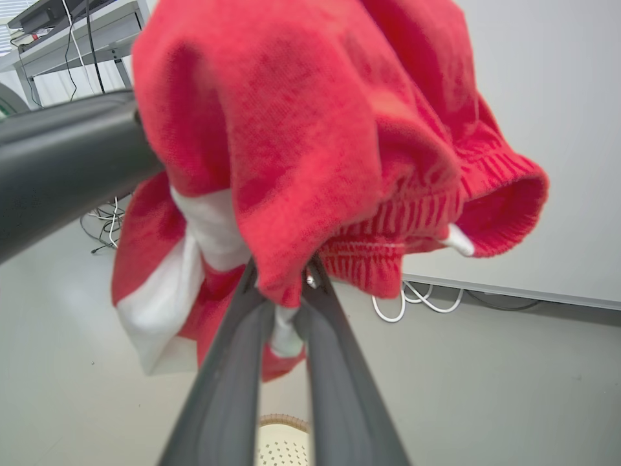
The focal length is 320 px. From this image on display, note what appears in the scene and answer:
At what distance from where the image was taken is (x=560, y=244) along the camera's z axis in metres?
0.570

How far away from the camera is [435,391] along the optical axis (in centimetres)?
58.1

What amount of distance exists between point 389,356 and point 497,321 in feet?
0.803

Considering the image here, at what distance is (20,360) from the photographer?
80.4cm

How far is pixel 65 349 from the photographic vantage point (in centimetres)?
81.3

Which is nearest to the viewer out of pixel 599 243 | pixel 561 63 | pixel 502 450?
pixel 561 63

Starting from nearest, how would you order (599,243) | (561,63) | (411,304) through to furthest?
(561,63) → (599,243) → (411,304)

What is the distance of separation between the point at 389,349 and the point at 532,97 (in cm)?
51.1

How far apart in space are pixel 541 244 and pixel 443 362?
280 mm

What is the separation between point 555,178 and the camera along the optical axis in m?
0.518

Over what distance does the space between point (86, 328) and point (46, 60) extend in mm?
939

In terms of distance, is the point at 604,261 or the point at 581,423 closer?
the point at 581,423

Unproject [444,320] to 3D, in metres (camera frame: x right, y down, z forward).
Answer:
(0.291, 0.192, 0.710)

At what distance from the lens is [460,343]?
0.658 m

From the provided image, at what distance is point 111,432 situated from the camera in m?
0.596

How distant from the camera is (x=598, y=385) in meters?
0.543

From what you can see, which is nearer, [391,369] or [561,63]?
[561,63]

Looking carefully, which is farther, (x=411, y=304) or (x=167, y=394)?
(x=411, y=304)

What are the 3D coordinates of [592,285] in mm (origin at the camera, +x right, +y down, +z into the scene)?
(510, 95, 586)

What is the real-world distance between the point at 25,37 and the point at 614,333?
5.880ft

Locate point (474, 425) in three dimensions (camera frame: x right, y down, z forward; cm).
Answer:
(26.7, 31.4, 52.4)

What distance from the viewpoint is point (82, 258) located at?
1.232 meters

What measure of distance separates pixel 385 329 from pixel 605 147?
1.623ft
